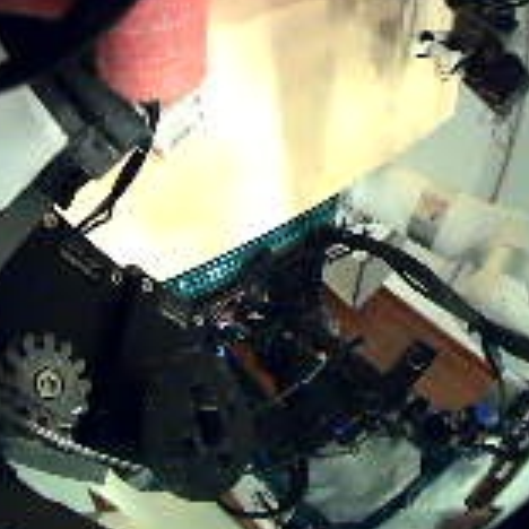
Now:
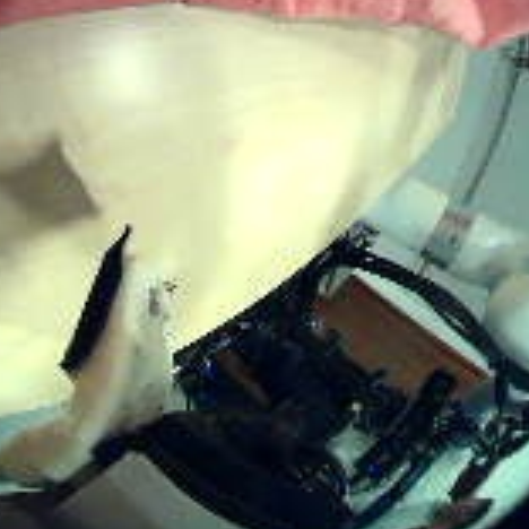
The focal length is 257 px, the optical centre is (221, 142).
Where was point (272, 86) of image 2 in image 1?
[209, 73]
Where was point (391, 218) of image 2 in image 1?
[376, 200]
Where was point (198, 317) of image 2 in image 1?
[181, 237]
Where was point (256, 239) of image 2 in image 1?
[217, 176]
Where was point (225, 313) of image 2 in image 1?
[205, 243]
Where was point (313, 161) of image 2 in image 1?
[255, 124]
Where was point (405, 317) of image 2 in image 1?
[434, 328]
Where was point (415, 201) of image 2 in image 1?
[397, 183]
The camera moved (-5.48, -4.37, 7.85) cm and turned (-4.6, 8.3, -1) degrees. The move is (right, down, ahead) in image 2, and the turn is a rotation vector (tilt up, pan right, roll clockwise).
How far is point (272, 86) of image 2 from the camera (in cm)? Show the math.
In image 1: (209, 73)
Lens distortion: small
With the camera's turn undone = (209, 73) rotated by (4.6, -8.3, 1) degrees = (172, 48)
Parallax in x = 172 - 272 = -100 px
Pixels from centre = 172 - 221 = -49 px
Depth = (focal length × move right - pixels from centre × move ahead) / parallax = (257 × (-5.48) - (-49) × 7.85) / (-100) = (-1408.36 - (-384.65)) / (-100) = -1023.71 / (-100) = 10.2 cm
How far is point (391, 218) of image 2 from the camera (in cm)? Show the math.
In image 1: (376, 200)
Lens distortion: too large to triangulate
Estimated depth ≈ 30.8 cm
